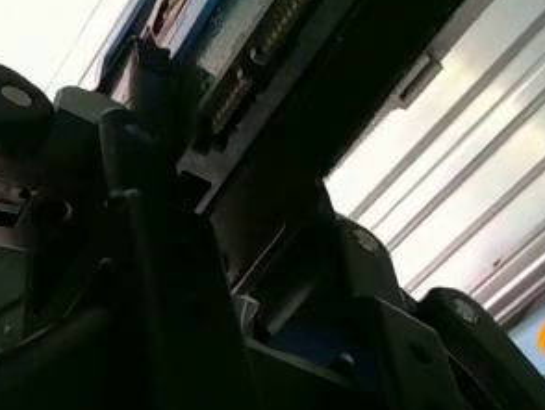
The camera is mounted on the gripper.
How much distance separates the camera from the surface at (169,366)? 73 mm
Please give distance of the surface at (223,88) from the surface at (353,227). 34 mm
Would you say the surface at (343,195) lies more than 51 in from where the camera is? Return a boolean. False
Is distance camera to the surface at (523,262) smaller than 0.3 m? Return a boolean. False
